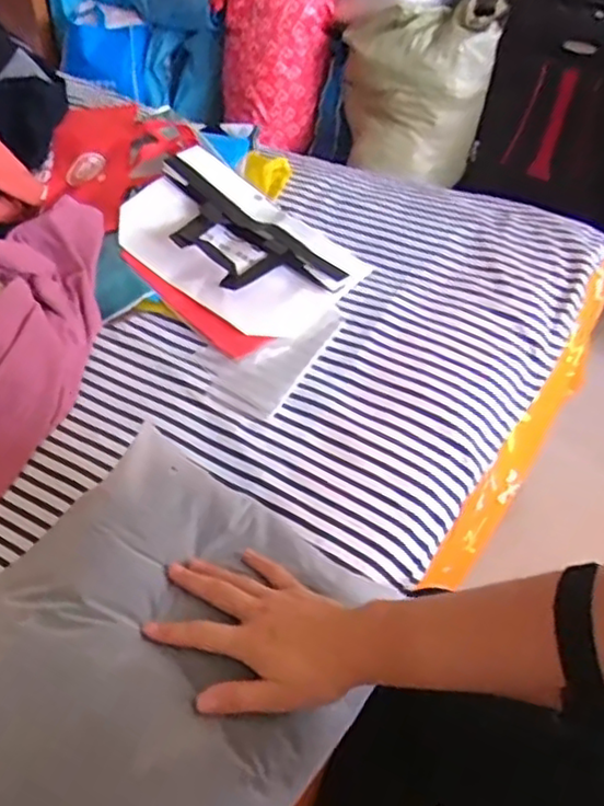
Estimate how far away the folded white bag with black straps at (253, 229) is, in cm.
102.2
